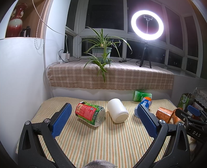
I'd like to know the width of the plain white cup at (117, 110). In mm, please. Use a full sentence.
In reality, the plain white cup at (117, 110) is 68 mm wide.

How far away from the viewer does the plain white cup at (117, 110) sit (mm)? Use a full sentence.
The distance between the camera and the plain white cup at (117, 110) comes out to 291 mm.

